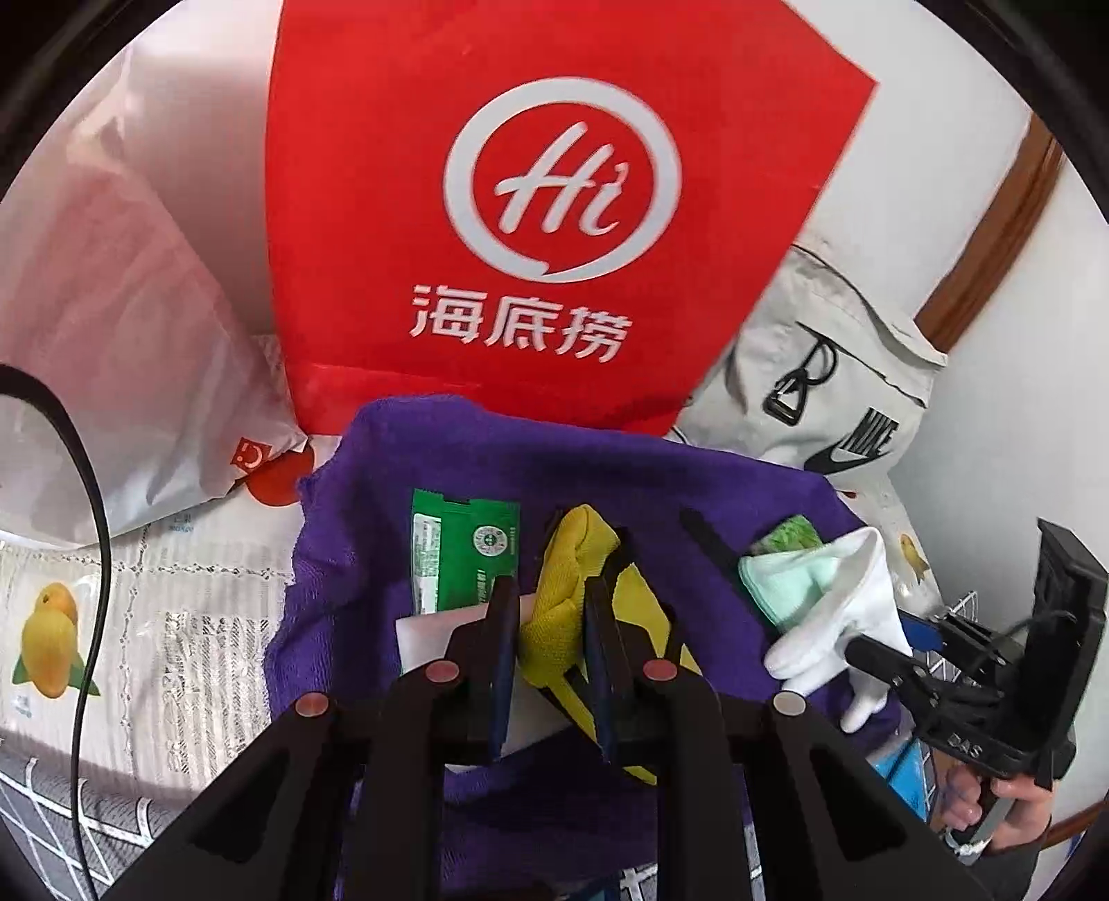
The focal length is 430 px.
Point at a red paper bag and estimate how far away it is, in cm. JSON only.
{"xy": [537, 208], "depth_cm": 13.2}
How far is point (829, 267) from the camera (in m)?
0.200
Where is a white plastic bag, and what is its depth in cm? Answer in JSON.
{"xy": [822, 382], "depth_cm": 24.2}
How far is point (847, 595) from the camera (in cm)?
18.8
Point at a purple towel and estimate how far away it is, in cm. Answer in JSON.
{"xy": [552, 814], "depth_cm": 14.0}
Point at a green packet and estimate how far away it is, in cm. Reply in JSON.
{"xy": [464, 543], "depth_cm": 20.2}
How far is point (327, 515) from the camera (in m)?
0.155
